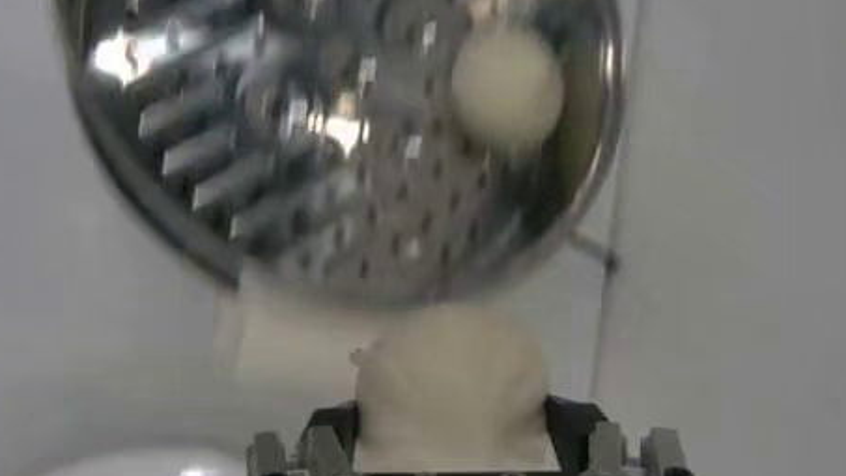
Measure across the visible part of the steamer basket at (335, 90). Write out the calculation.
Real size ≈ 29.5 cm
Edges: (81, 115), (622, 115)
Size in pixels = 622 - 81 = 541 px
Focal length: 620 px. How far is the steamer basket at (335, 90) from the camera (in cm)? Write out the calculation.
Depth = focal length × real size / size in pixels = 620 × 29.5 / 541 = 33.8 cm
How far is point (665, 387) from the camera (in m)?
0.519
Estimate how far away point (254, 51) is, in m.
0.344
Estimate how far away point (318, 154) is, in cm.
35.3
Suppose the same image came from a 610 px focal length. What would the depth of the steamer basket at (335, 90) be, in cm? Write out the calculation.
Depth = focal length × real size / size in pixels = 610 × 29.5 / 541 = 33.3 cm
